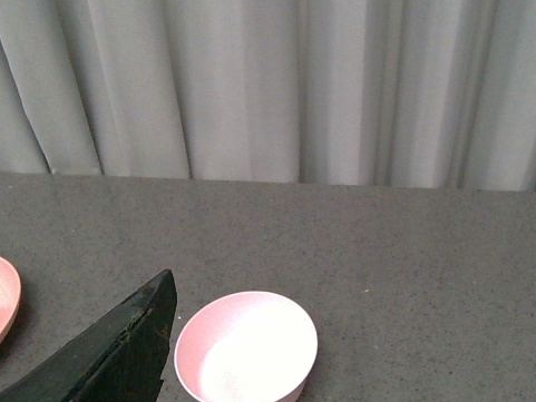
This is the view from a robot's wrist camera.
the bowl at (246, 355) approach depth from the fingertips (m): 0.206
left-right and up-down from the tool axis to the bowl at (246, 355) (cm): 7.1 left / 28.6 down
